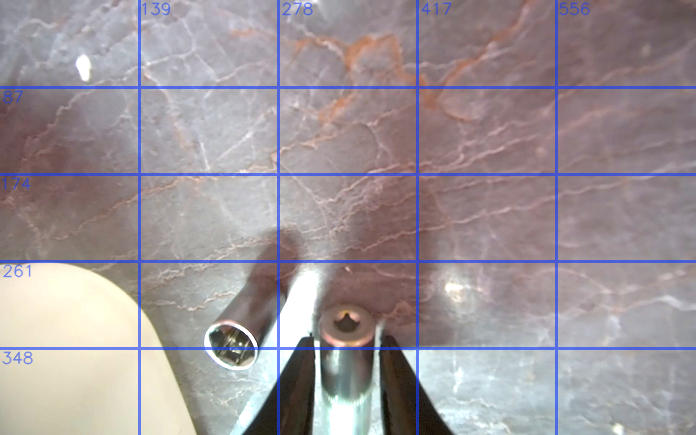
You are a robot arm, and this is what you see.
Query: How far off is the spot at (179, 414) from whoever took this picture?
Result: ~11.4 cm
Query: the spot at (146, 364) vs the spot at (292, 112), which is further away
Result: The spot at (146, 364)
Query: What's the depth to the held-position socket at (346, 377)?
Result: ~8.2 cm
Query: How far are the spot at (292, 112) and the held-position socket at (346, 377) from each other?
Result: ~8.4 cm
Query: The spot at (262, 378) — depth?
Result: ~11.4 cm
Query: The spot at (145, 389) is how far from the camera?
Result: ~9.7 cm
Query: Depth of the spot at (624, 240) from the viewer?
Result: ~7.7 cm
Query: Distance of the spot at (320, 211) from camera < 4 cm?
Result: No
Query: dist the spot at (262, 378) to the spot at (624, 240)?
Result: ~14.6 cm
